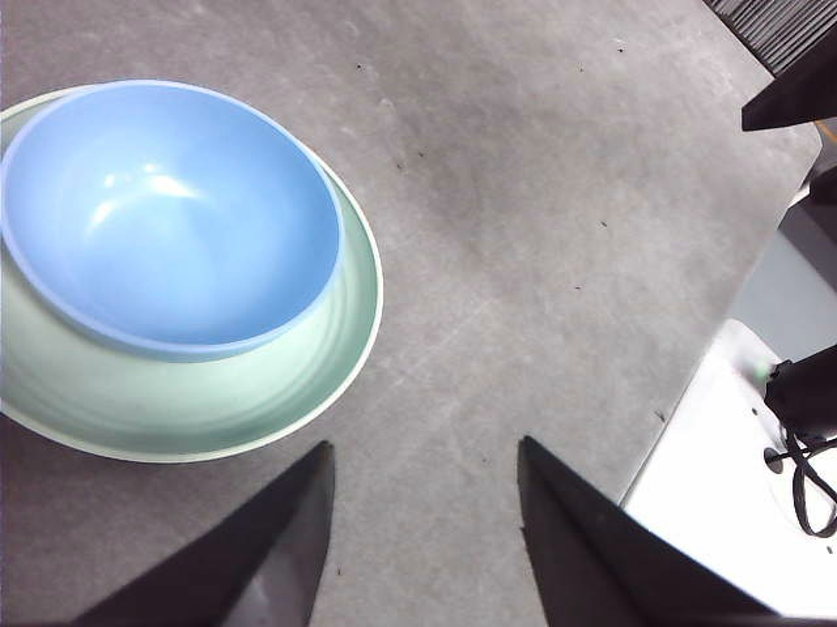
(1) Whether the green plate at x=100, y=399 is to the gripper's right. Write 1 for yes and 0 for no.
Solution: 0
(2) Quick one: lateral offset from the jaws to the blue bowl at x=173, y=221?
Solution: Probably 12.7 cm to the left.
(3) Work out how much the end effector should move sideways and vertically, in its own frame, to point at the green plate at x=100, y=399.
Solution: It's 13.0 cm to the left and 4.2 cm down.
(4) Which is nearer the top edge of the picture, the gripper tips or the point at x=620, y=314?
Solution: The point at x=620, y=314 is closer to the top edge than the gripper tips.
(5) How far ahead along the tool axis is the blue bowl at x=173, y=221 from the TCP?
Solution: 18.7 cm more.
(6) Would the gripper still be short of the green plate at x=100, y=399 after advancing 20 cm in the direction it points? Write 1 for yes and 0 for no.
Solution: 0
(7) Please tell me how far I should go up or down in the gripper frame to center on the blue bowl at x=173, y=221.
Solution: Shift 1.1 cm up to line up.
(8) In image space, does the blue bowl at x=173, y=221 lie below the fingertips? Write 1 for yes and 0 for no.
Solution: 0.
